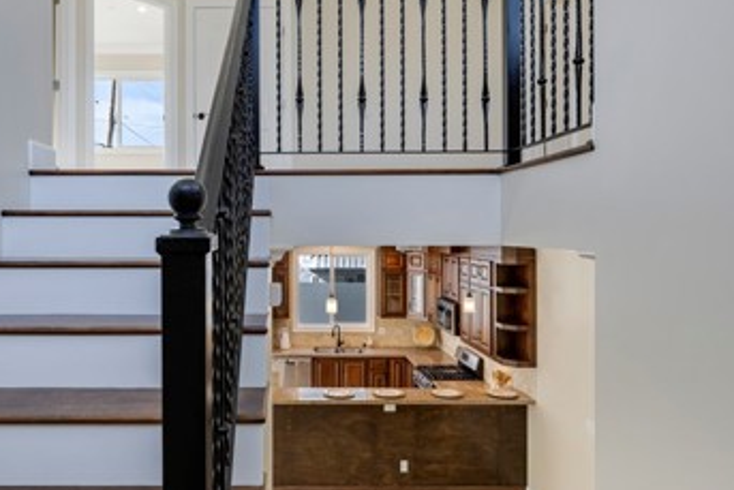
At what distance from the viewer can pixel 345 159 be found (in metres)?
6.19

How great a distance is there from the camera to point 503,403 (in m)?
6.17

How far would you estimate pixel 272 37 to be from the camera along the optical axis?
599cm

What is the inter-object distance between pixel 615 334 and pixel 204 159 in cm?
171

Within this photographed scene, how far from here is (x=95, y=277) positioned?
6.87ft

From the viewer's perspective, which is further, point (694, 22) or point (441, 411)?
point (441, 411)

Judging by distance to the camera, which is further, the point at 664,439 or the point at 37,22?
the point at 37,22

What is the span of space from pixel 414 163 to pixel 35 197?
409 cm

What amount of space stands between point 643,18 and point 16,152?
2.39 metres

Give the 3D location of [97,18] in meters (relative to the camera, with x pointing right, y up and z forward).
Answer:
(-3.16, 2.66, 7.20)

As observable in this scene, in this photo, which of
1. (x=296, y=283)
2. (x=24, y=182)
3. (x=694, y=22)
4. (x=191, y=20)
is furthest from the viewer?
(x=296, y=283)

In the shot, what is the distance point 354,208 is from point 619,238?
50.1 inches

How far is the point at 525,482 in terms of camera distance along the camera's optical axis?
6.14 m

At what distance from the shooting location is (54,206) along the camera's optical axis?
273 centimetres

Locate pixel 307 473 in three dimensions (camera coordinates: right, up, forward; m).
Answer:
(-0.56, -2.04, 5.88)

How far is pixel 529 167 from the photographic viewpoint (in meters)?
2.91

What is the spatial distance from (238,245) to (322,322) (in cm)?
747

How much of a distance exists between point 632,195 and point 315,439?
14.4 ft

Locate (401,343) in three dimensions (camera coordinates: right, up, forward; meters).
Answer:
(0.41, -1.30, 8.86)

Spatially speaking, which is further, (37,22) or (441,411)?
(441,411)

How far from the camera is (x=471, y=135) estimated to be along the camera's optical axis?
6.30m

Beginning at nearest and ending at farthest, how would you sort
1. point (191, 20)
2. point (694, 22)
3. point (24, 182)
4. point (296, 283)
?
point (694, 22) → point (24, 182) → point (191, 20) → point (296, 283)

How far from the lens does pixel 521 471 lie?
20.2 feet
